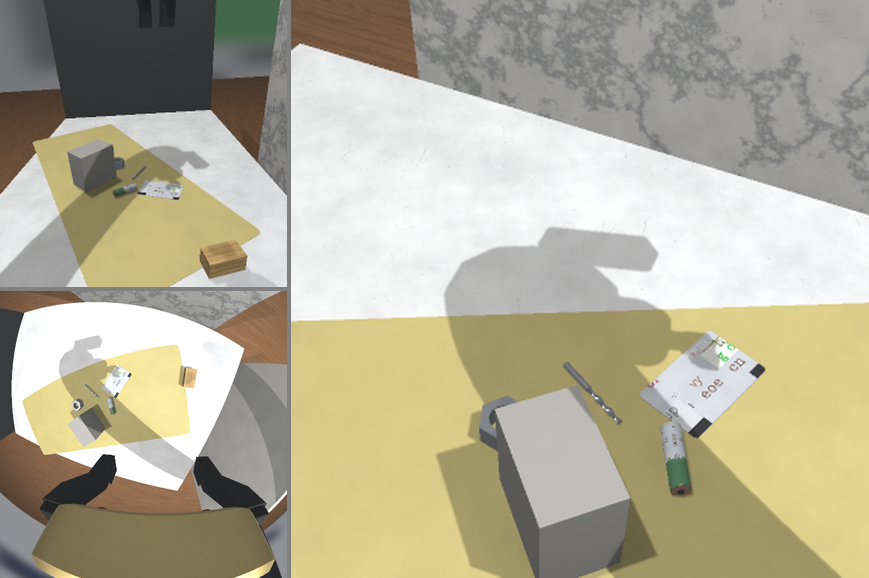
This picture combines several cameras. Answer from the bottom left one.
What depth would a depth sensor at the camera report for the card at (116, 381)? No need to be exact.
It's 0.37 m away.
Which has the larger depth value, the block at (189, 377) or the battery at (111, 406)?
The more distant is the battery.
Which one is closer to the lens, the nut at (75, 405) or point (262, 354), in this image?
It's the nut at (75, 405).
What's the distance from my viewpoint to point (213, 304)? No need to be exact.
0.33 m or so.
depth from camera for point (104, 408)
No need to be exact.
I'd say 0.41 m.
Depth estimate for point (143, 292), please. No need to be exact.
Maybe 0.41 m.
which one is more distant point (179, 391) or point (30, 468)
That would be point (30, 468).
